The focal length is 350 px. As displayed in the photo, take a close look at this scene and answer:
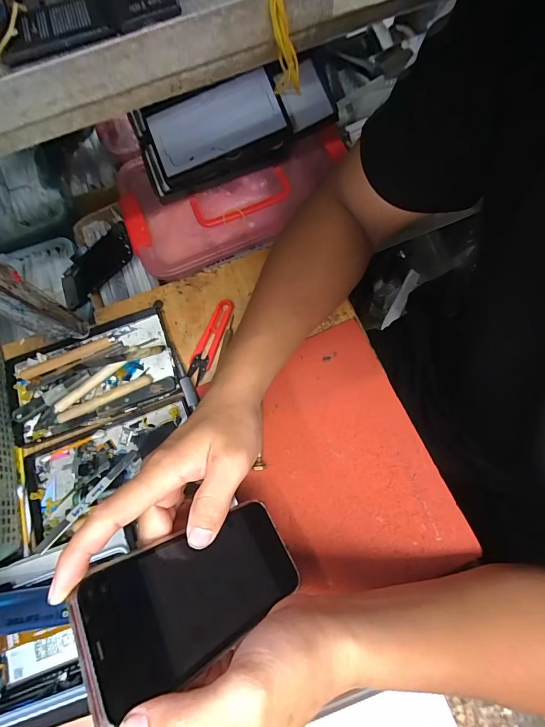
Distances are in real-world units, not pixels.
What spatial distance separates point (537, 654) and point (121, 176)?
0.662m

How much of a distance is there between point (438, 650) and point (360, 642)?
0.184 feet

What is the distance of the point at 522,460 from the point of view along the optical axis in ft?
1.376

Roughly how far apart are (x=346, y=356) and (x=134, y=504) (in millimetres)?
246

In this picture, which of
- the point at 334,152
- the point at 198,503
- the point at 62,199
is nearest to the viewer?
the point at 198,503

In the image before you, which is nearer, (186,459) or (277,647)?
(277,647)

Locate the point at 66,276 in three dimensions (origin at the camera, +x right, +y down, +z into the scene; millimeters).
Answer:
(-311, -131, 534)

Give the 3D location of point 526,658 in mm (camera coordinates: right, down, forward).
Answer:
(170, 197, 225)

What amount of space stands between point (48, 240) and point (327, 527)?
0.590 metres

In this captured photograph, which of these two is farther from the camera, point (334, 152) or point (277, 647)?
point (334, 152)

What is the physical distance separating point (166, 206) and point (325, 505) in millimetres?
442

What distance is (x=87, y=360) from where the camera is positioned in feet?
1.299

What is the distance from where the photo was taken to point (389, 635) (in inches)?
8.35

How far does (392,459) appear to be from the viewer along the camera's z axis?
336mm

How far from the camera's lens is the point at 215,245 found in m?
0.470

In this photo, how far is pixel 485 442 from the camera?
447 mm

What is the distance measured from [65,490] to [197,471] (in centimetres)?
20.9

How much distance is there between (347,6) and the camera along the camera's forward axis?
22.2cm

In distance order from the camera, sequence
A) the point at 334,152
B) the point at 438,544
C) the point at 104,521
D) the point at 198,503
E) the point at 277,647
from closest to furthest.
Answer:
the point at 277,647 → the point at 104,521 → the point at 198,503 → the point at 438,544 → the point at 334,152

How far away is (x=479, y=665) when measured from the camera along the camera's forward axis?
218 millimetres

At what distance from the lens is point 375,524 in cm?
32.2

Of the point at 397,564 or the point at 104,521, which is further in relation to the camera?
the point at 397,564

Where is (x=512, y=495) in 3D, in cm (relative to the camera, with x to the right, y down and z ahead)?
(29.5, 16.3, 41.7)
